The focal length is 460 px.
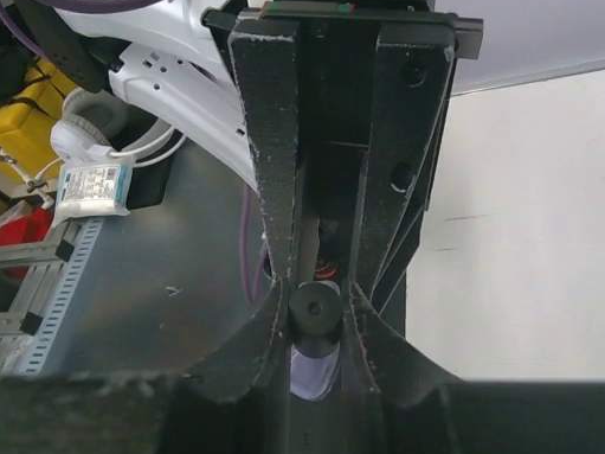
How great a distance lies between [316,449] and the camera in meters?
0.443

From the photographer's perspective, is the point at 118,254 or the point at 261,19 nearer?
the point at 261,19

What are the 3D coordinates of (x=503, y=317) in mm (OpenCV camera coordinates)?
(202, 90, 452)

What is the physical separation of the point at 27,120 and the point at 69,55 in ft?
6.886

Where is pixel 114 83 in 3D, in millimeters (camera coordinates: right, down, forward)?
(-173, -132, 435)

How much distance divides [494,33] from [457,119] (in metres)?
0.139

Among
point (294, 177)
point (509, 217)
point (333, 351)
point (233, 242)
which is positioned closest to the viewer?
point (333, 351)

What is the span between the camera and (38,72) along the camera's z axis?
7.597 feet

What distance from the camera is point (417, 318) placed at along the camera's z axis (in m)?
0.486

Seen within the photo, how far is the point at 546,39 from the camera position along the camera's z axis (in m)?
0.637

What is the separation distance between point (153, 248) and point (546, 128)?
558 mm

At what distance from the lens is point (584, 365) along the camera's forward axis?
40.1 centimetres

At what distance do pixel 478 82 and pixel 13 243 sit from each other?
2155 mm

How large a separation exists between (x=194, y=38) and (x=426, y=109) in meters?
0.215

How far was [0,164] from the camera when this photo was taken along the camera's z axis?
7.692 ft

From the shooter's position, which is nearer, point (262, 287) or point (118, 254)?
point (262, 287)

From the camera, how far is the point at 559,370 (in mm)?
406

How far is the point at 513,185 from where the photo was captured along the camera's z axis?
20.94 inches

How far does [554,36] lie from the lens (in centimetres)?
63.2

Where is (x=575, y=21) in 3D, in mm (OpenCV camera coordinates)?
(370, -277, 611)

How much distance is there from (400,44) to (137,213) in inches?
26.77

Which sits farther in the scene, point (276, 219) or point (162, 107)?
point (162, 107)

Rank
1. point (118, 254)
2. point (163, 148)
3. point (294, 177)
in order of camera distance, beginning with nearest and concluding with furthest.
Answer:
point (294, 177)
point (118, 254)
point (163, 148)
